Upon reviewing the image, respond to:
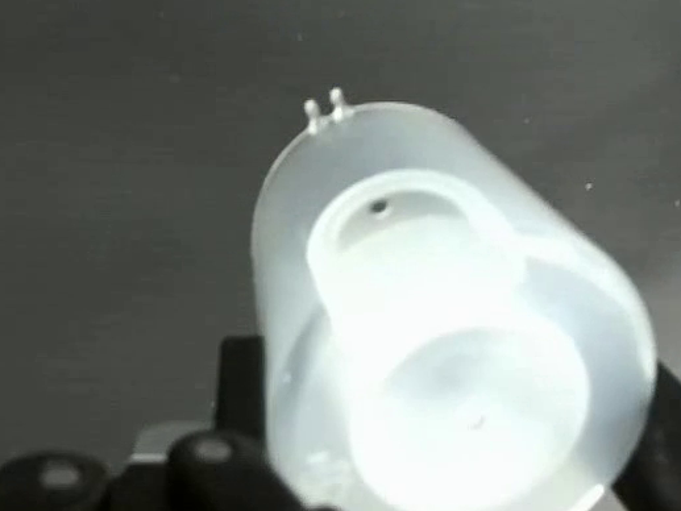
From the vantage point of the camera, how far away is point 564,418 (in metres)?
0.15

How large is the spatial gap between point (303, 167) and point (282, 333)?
0.130 feet

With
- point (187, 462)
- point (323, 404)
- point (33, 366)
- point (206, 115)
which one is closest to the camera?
point (187, 462)

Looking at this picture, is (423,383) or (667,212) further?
(667,212)

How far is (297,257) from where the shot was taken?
15.0cm

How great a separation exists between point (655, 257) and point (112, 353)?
0.17 m

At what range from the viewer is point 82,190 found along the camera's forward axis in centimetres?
27.4

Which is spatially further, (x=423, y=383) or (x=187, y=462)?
(x=423, y=383)

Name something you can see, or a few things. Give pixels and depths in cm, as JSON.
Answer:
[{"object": "translucent lid", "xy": [448, 335], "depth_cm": 13.8}]

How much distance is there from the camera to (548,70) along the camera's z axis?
0.28 m

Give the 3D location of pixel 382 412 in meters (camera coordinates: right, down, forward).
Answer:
(0.006, 0.023, 0.141)

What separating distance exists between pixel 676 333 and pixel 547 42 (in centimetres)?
11.7

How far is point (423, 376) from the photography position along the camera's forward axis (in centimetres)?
14.1

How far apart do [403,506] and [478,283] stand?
36 mm

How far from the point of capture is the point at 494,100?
0.918 feet

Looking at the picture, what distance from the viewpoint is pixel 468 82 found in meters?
0.28

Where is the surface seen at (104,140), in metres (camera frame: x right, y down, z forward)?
(-0.066, -0.032, 0.268)

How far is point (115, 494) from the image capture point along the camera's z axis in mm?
117
